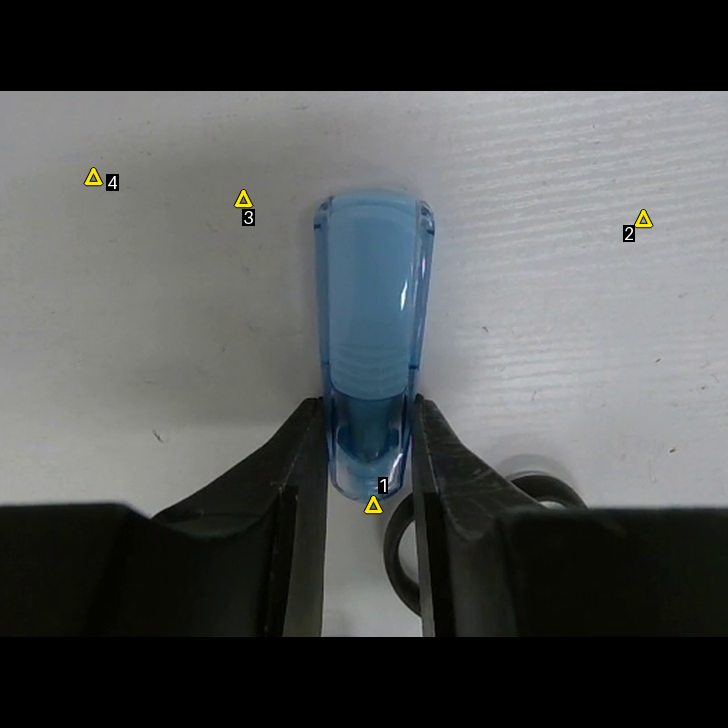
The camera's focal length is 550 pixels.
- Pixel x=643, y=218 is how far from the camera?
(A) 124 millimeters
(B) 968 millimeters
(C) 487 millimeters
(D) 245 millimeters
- (A)
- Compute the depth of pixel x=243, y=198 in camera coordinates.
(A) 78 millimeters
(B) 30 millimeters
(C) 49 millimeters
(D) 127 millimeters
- (D)
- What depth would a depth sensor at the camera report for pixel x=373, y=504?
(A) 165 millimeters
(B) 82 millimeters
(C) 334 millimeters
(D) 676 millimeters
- (A)
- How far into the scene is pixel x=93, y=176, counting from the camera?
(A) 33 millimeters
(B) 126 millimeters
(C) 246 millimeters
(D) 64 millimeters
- (B)
